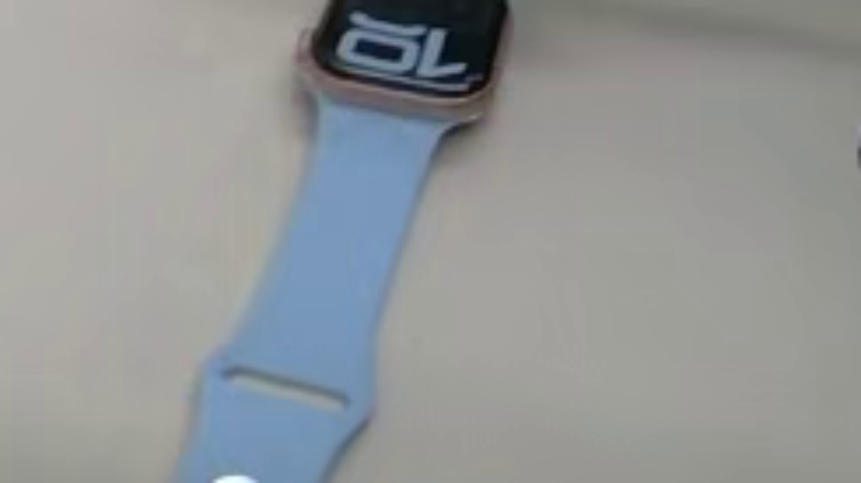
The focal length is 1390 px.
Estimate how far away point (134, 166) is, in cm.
25.4
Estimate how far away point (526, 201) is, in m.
0.244
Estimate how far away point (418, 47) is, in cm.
26.6
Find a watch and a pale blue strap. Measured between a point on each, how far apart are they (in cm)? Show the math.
Watch: at (404, 47), depth ≈ 26.6 cm
Pale blue strap: at (264, 449), depth ≈ 21.1 cm
Difference in the image plane ≈ 6.7 cm
Depth difference = 26.6 - 21.1 = 5.5 cm
Straight-line distance = sqrt(difference in the image plane^2 + depth difference^2) = sqrt(6.7^2 + 5.5^2) = 8.7 cm
